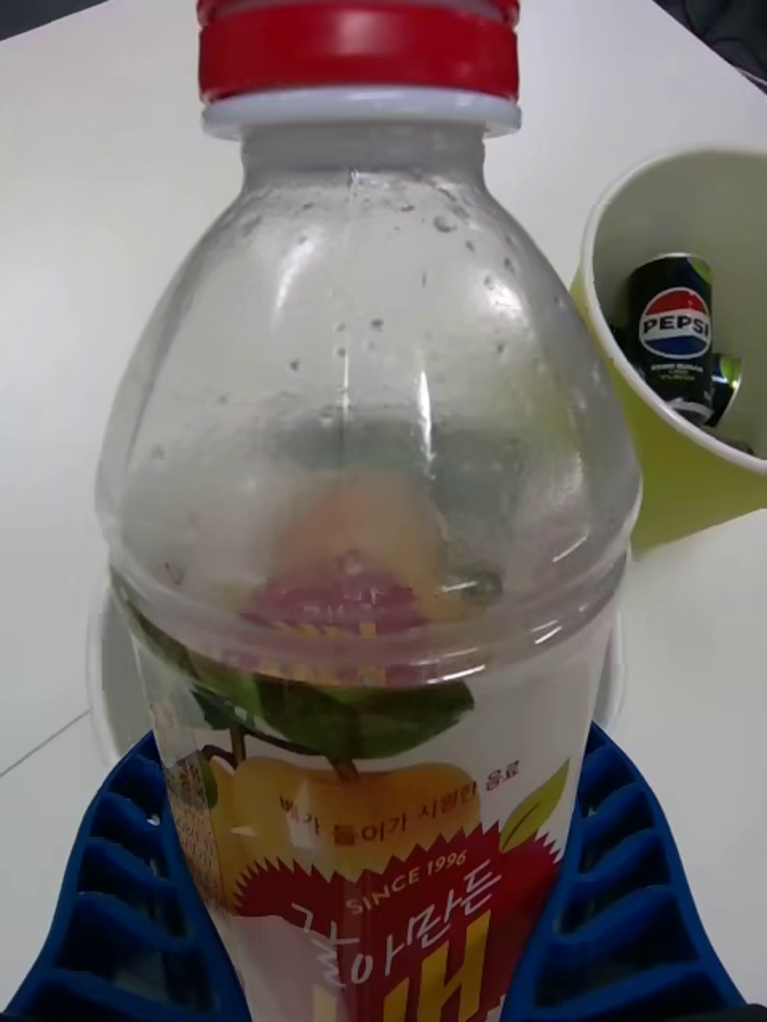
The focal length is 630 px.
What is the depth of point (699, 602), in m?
0.496
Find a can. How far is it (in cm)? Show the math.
Position in the image: (670, 310)
Opposite edges: (625, 338), (711, 338)
Apparent size = 711 − 625 = 86 px
True size ≈ 5.2 cm
Depth = focal length × true size / apparent size = 630 × 5.2 / 86 = 38.1 cm
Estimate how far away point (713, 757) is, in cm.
45.8
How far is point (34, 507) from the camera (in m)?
0.466
